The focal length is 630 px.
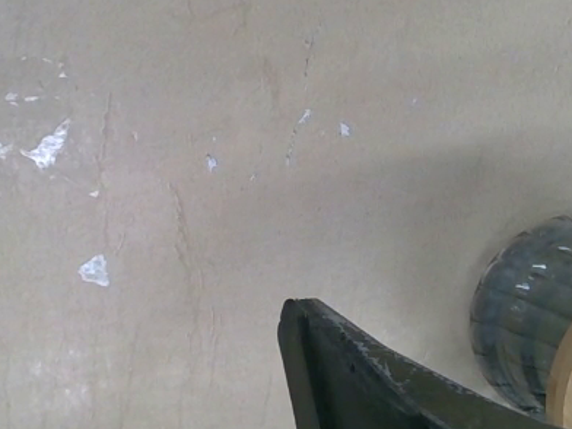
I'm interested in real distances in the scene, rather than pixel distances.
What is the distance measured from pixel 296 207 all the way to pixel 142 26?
0.408ft

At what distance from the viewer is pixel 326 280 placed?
345 mm

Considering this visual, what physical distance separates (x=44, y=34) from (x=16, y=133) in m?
0.05

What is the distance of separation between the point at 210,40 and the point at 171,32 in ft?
0.07

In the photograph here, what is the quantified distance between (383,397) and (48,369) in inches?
11.00

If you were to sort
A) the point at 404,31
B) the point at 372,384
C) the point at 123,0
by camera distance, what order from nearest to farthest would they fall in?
the point at 372,384
the point at 123,0
the point at 404,31

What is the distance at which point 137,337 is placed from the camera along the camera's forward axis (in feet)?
1.10

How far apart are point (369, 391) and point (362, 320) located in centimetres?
24.8

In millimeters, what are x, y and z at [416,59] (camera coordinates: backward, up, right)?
(-337, 80, 65)

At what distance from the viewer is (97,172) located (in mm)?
322

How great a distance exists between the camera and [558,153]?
0.35m

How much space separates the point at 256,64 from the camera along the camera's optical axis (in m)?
0.33

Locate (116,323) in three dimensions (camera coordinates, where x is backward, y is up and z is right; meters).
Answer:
(-0.333, -0.059, -0.093)

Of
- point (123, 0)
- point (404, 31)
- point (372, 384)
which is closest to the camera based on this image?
point (372, 384)

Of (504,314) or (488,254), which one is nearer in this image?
(504,314)

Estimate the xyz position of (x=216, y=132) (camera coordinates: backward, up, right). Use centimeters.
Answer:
(-32.8, 4.3, -3.7)

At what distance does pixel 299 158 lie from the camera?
335 mm

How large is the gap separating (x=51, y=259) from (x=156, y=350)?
76 millimetres

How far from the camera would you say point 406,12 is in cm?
33.3

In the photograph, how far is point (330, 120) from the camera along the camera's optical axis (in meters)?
0.34

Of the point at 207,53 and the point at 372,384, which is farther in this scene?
the point at 207,53

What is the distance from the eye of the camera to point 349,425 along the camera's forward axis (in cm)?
11.6

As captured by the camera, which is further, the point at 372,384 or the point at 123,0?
the point at 123,0
